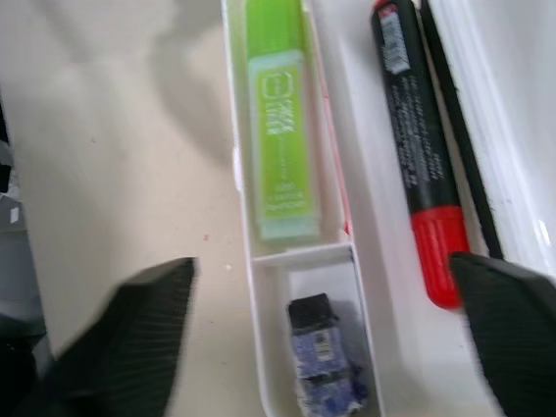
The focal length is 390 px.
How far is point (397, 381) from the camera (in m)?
0.14
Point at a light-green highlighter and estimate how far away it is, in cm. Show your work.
Location: (277, 127)
Opposite edges: (249, 124), (304, 119)
Apparent size = sqrt((304 - 249)**2 + (124 - 119)**2) = 55 px
Actual size ~ 2.3 cm
Distance from the camera = focal length * actual size / apparent size = 390 * 2.3 / 55 = 16.3 cm
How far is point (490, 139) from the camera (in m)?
0.14
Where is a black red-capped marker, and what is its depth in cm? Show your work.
Location: (419, 147)
Opposite edges: (398, 159), (448, 148)
Apparent size = sqrt((448 - 398)**2 + (159 - 148)**2) = 51 px
Actual size ~ 1.8 cm
Distance from the camera = focal length * actual size / apparent size = 390 * 1.8 / 51 = 13.8 cm
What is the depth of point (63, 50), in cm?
21.8
